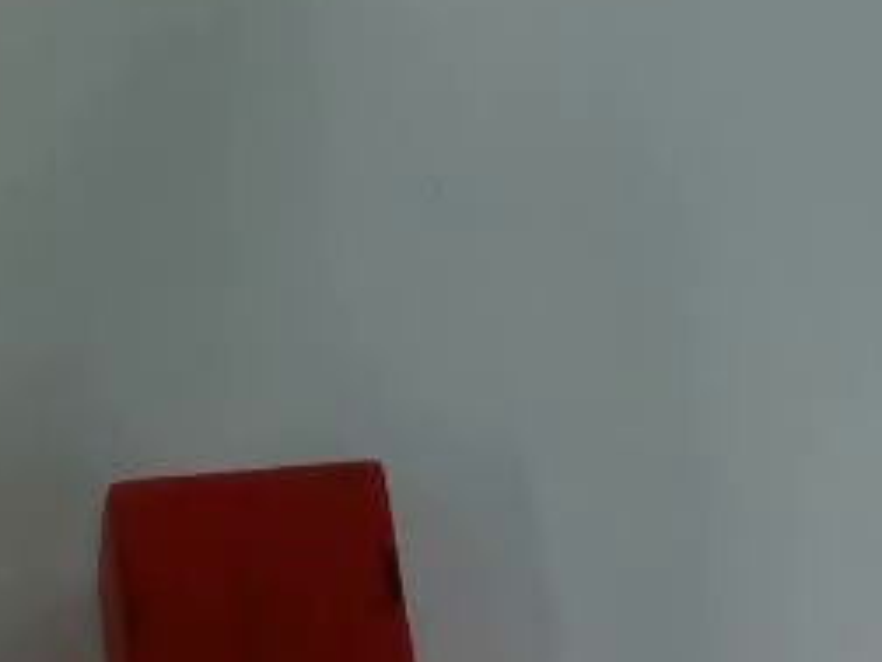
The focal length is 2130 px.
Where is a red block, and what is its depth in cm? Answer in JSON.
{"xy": [253, 593], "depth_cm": 35.7}
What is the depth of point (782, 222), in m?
0.466
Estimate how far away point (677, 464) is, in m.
0.436
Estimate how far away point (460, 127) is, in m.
0.466
